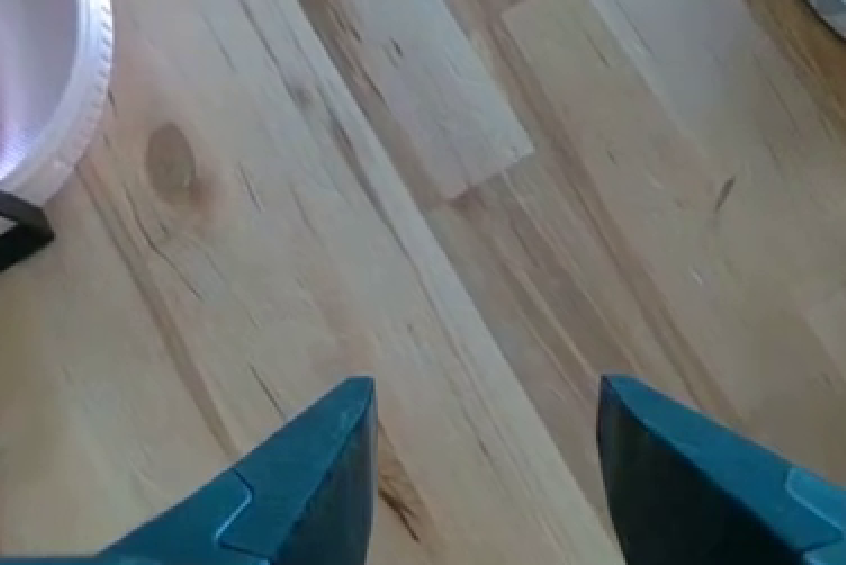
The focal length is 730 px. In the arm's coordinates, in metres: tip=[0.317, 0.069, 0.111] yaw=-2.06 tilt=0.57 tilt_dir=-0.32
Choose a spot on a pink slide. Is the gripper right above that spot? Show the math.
Pink slide: pixel (5, 57)
Where the gripper would land: (502, 416)
Offset right in the picture ≈ -0.155 m
Offset up in the picture ≈ 0.110 m
Picture right, in the arm's axes = (cos(yaw), sin(yaw)) = (cos(-2.06), sin(-2.06)) = (-0.470, -0.883)
Picture up, in the arm's axes = (-sin(yaw), cos(yaw)) = (0.883, -0.470)
Move = offset right × picture right + offset up × picture up = -0.155 × (-0.470, -0.883) + 0.110 × (0.883, -0.470) = (0.170, 0.085) m
New position = tip + move = (0.317, 0.069) + (0.170, 0.085) = (0.487, 0.154) m
Distance to move = √(0.170² + 0.085²) = 0.190 m
Lined up (within 0.02 m)? 0.190 ≥ 0.02, so no
